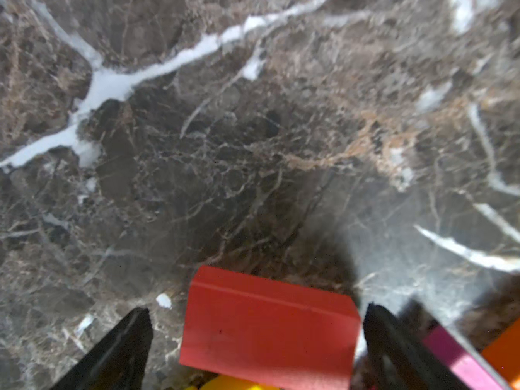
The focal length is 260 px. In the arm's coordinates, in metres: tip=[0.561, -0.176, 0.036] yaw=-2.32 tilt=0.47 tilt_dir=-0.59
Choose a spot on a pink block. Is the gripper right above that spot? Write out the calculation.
Pink block: pixel (459, 362)
Where the gripper would land: (253, 317)
Error right in the picture ≈ 0.068 m
Error up in the picture ≈ -0.009 m
Picture right, in the arm's axes = (cos(yaw), sin(yaw)) = (cos(-2.32), sin(-2.32)) = (-0.681, -0.732)
Picture up, in the arm's axes = (-sin(yaw), cos(yaw)) = (0.732, -0.681)
Move = error right × picture right + error up × picture up = 0.068 × (-0.681, -0.732) + (-0.009) × (0.732, -0.681) = (-0.053, -0.044) m
Goal = tip + move = (0.561, -0.176) + (-0.053, -0.044) = (0.508, -0.220) m
Length of the move = √((-0.053)² + (-0.044)²) = 0.069 m
Lined up (within 0.02 m)? 0.069 ≥ 0.02, so no
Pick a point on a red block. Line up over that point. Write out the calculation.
Red block: pixel (268, 332)
Where the gripper would land: (253, 317)
Error right in the picture ≈ 0.006 m
Error up in the picture ≈ -0.003 m
Picture right, in the arm's axes = (cos(yaw), sin(yaw)) = (cos(-2.32), sin(-2.32)) = (-0.681, -0.732)
Picture up, in the arm's axes = (-sin(yaw), cos(yaw)) = (0.732, -0.681)
Move = error right × picture right + error up × picture up = 0.006 × (-0.681, -0.732) + (-0.003) × (0.732, -0.681) = (-0.006, -0.002) m
Goal = tip + move = (0.561, -0.176) + (-0.006, -0.002) = (0.555, -0.178) m
Length of the move = √((-0.006)² + (-0.002)²) = 0.006 m
Lined up already (within 0.02 m)? 0.006 < 0.02, so yes
